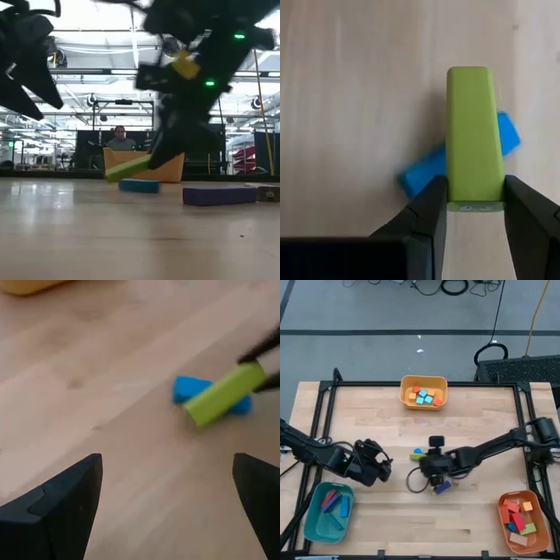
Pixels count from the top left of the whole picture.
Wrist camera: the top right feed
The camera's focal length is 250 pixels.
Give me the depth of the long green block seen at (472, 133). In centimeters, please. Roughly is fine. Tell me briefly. The range from the camera to the long green block seen at (472, 133) is 11cm.
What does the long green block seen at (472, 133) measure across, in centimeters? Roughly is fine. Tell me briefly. The long green block seen at (472, 133) measures 2cm across.
